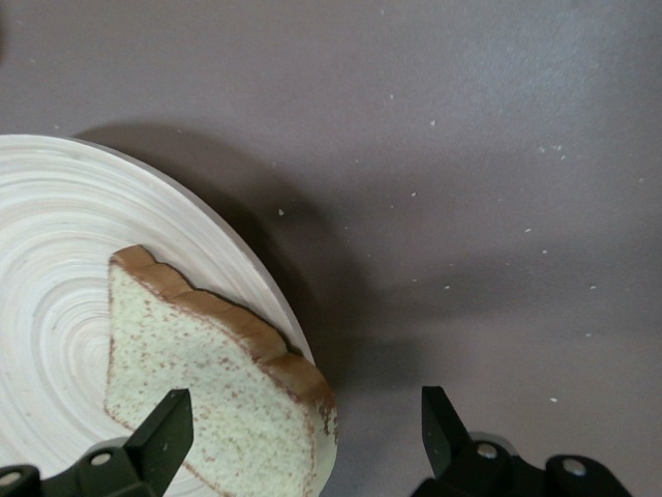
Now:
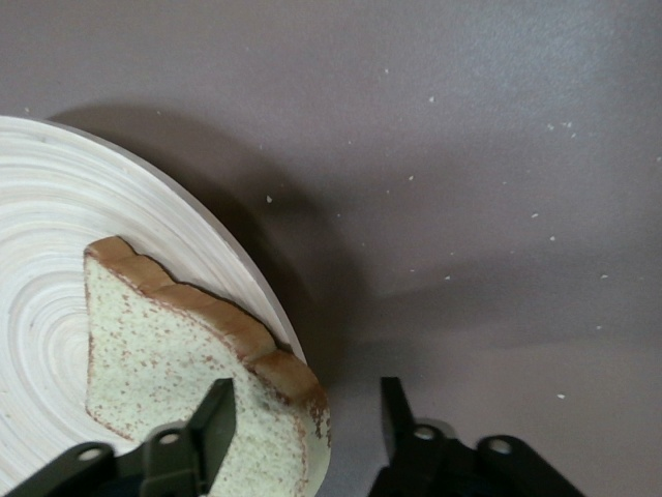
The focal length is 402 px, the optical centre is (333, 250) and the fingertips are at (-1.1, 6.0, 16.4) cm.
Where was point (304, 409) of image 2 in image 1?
[313, 407]
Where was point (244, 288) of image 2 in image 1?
[258, 295]
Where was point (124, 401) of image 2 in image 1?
[142, 400]
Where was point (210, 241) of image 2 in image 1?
[227, 251]
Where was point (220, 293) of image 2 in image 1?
[235, 299]
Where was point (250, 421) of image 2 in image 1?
[263, 419]
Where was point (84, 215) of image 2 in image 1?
[109, 226]
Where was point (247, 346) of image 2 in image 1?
[261, 348]
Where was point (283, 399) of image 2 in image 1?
[294, 398]
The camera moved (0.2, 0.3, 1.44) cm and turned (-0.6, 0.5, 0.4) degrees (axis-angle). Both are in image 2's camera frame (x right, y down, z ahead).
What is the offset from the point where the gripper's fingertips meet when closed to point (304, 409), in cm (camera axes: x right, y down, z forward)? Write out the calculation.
Match in image 1: (313, 407)
Lens distortion: small
Without the rotation = (313, 407) rotated by (0.6, -0.5, -0.4) degrees = (311, 402)
Shift in x = 311 - 304 = 7 px, too small to triangulate
Depth by eye ~ 16.1 cm
Right of the camera = (x - centre x) * depth / focal length = (304 - 333) * 16.1 / 402 = -1.2 cm
Down from the camera = (y - centre y) * depth / focal length = (409 - 250) * 16.1 / 402 = 6.4 cm
Offset = (right, down, depth) - fingertips = (-1.2, 6.4, 16.1) - (-1.1, 6.0, 16.4) = (-0.1, 0.4, -0.3) cm
If I closed now, would that point be between the fingertips? yes
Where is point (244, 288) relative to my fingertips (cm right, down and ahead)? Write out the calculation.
Match in image 1: (258, 295)
Lens distortion: small
Without the rotation = (258, 295) rotated by (0.6, -0.5, -0.4) degrees = (255, 291)
Shift in x = 255 - 244 = 11 px
Pixels from centre = 255 - 333 = -78 px
Depth = (focal length * move right - pixels from centre * move ahead) / shift = (402 * 0.2 - (-78) * 1.44) / 11 = (80.4 - (-112.32)) / 11 = 192.72 / 11 = 17.5 cm
Right of the camera = (x - centre x) * depth / focal length = (244 - 333) * 17.5 / 402 = -3.9 cm
Down from the camera = (y - centre y) * depth / focal length = (288 - 250) * 17.5 / 402 = 1.7 cm
Offset = (right, down, depth) - fingertips = (-3.9, 1.7, 17.5) - (-1.1, 6.0, 16.4) = (-2.8, -4.3, 1.1) cm
If I closed now, would that point be between the fingertips? no
